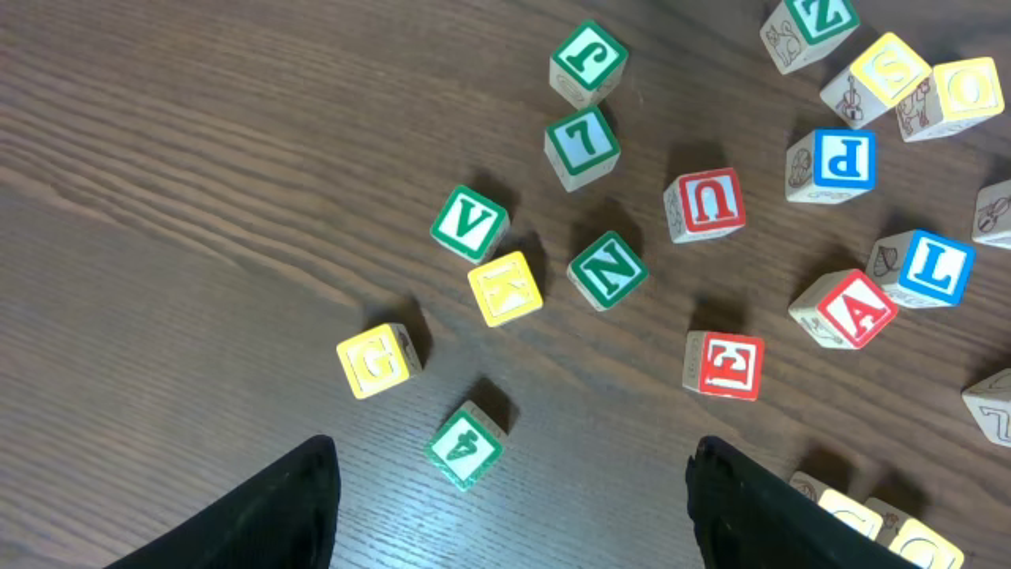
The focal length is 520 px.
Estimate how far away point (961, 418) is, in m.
0.268
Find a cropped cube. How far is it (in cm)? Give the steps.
Pixel: (591, 56)
Edge pixels: (562, 94), (612, 39)
Span in pixels = √((612 - 562)² + (94 - 39)²) = 74 px
Actual span ≈ 3.7 cm
Distance = focal length · actual span / span in pixels = 520 · 3.7 / 74 = 26.0 cm
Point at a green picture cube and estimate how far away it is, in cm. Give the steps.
Pixel: (608, 271)
Edge pixels: (581, 293), (631, 251)
Span in pixels = √((631 - 581)² + (293 - 251)²) = 65 px
Actual span ≈ 3.2 cm
Distance = focal length · actual span / span in pixels = 520 · 3.2 / 65 = 25.6 cm
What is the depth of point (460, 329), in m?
0.287
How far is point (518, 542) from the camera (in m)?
0.276
